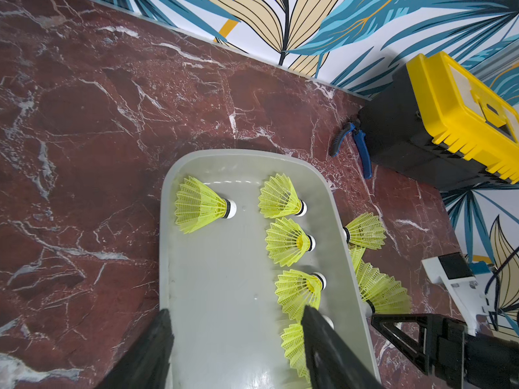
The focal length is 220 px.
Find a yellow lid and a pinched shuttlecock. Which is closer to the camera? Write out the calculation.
Yellow lid: pixel (470, 120), depth: about 37.6 cm
Pinched shuttlecock: pixel (288, 242), depth: about 32.0 cm
Compare the depths: 32.0 < 37.6
Answer: pinched shuttlecock
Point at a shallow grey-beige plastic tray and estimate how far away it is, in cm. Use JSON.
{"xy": [219, 272], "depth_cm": 29.0}
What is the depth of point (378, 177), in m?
0.52
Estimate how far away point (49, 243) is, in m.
0.23
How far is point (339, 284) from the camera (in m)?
0.32
